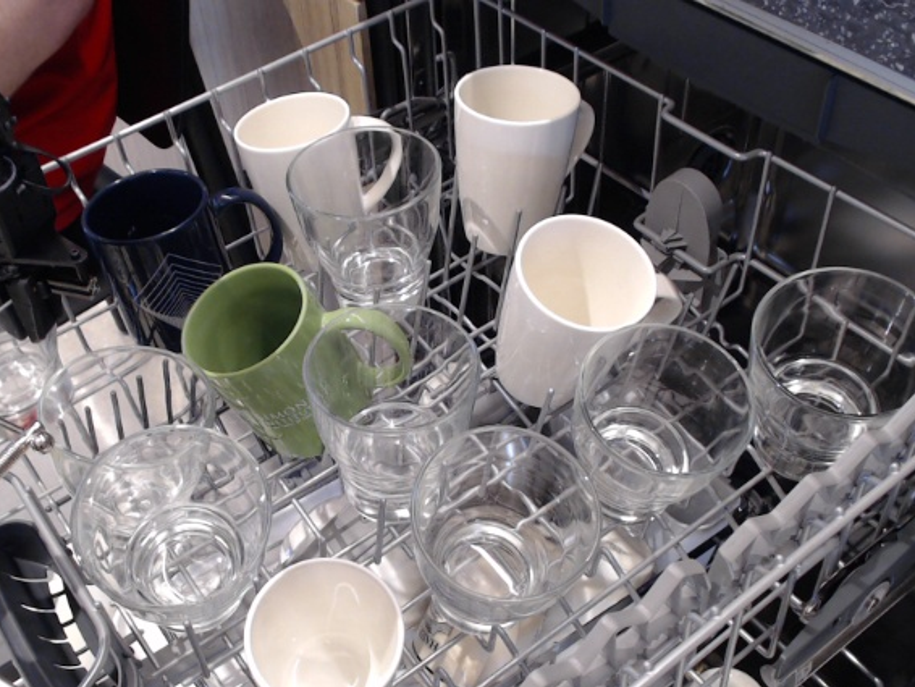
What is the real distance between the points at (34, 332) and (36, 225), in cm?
6.9
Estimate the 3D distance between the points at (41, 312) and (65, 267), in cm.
5.8
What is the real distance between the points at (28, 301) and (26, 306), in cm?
0.6
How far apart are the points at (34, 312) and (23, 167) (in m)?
0.087
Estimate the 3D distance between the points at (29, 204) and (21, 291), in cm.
5.2
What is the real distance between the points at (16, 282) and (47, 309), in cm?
3.9
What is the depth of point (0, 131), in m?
0.520
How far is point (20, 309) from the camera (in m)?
0.596
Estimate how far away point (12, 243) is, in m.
0.566
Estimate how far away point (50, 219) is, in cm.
59.2
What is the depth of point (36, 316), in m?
0.598
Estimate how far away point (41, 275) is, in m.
0.588
